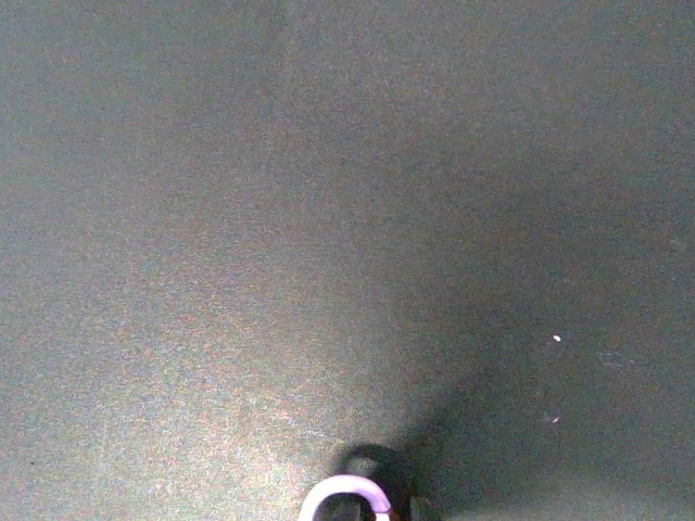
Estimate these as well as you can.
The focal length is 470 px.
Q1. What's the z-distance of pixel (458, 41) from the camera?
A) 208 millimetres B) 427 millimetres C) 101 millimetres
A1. C)

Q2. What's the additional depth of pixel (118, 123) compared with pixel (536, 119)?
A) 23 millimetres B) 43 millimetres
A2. A)

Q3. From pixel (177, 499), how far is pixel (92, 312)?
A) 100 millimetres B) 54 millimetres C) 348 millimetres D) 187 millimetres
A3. B)

